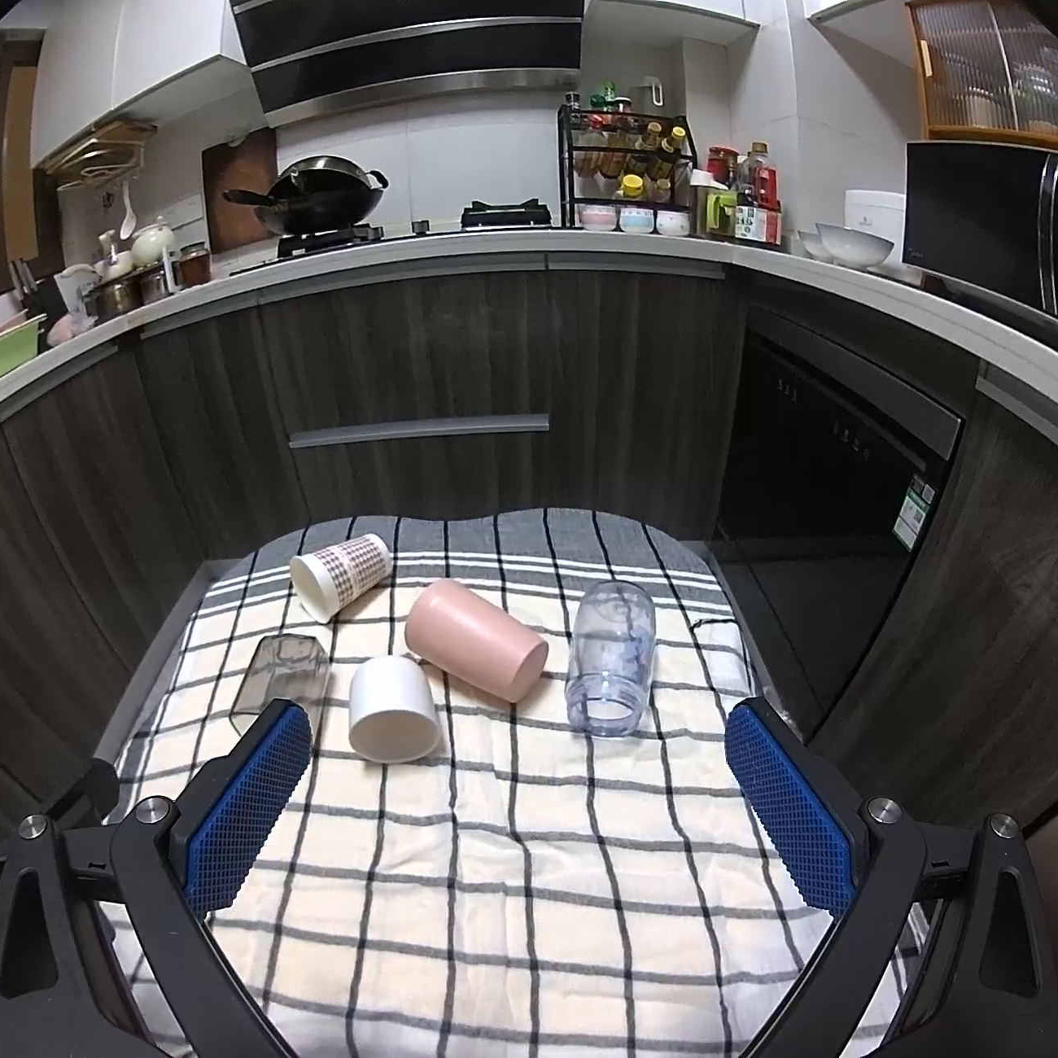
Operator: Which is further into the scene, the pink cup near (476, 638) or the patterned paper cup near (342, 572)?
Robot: The patterned paper cup is further away.
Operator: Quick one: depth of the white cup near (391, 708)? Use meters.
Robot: The camera is 0.330 m from the white cup near (391, 708).
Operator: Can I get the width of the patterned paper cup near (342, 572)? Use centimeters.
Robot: About 6.1 cm, judging by the image.
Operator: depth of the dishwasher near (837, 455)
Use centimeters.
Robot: Maybe 62.1 cm.
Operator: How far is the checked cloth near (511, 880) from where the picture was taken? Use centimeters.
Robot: Approximately 28.7 cm.
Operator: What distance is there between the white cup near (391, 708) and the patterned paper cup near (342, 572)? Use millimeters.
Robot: It's about 193 mm.
